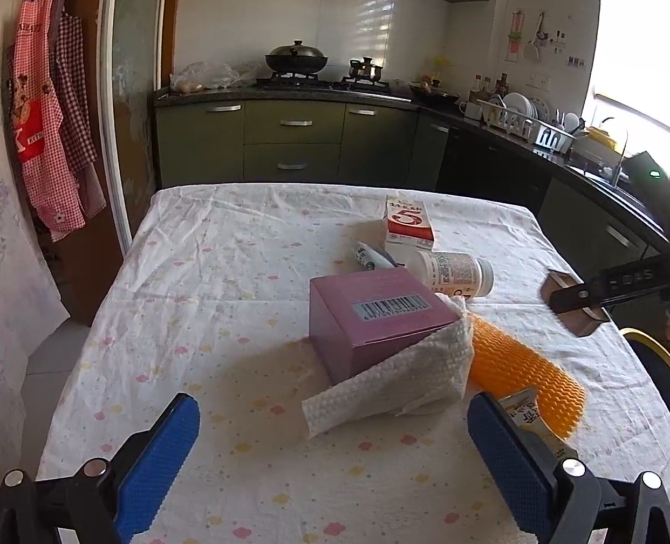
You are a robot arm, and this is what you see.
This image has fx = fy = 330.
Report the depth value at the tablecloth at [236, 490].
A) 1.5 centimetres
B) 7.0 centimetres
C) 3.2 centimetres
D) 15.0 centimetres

D) 15.0 centimetres

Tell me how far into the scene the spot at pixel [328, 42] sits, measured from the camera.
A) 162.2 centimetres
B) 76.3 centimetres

A) 162.2 centimetres

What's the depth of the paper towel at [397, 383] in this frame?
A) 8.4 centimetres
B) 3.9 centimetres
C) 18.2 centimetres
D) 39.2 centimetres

C) 18.2 centimetres

